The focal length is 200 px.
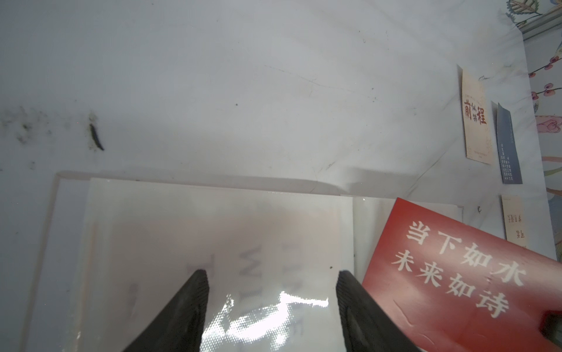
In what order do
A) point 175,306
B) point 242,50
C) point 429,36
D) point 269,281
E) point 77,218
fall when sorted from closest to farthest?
point 175,306 → point 77,218 → point 269,281 → point 242,50 → point 429,36

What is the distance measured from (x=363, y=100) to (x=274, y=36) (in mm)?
107

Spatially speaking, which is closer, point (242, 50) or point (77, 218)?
point (77, 218)

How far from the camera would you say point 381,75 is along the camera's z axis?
227 millimetres

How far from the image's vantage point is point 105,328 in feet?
0.313

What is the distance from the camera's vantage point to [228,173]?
0.445 ft

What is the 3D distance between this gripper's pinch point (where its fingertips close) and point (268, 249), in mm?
38

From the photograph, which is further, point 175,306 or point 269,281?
point 269,281

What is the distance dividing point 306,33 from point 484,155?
36.7 centimetres

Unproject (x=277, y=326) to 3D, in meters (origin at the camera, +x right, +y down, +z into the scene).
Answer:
(-0.001, 0.095, 0.129)

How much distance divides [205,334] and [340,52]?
24.1cm

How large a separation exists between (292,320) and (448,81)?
377 millimetres

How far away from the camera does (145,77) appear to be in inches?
4.75

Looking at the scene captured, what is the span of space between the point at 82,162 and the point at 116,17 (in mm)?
83

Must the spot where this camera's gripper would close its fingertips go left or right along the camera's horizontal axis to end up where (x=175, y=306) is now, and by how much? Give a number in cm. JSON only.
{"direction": "left", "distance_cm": 3.7}

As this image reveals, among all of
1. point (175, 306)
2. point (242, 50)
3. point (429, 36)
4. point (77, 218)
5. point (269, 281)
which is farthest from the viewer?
point (429, 36)

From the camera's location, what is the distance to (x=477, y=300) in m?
0.134

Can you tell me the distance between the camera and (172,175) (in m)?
0.121

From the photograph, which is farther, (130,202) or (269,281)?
(269,281)

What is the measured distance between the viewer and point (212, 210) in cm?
12.2

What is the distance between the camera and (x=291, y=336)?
5.25 inches

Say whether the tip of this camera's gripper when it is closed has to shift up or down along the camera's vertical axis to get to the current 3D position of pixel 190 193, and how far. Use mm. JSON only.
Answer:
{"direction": "up", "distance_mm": 38}

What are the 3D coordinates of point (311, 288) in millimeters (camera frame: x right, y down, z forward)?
(24, 80, 144)

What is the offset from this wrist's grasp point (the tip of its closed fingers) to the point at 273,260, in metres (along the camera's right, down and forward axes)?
(-0.003, 0.006, 0.038)

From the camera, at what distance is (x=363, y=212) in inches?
6.72

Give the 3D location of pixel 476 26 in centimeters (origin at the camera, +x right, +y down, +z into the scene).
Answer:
(38.6, -26.4, 38.3)

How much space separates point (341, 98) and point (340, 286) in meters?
0.157
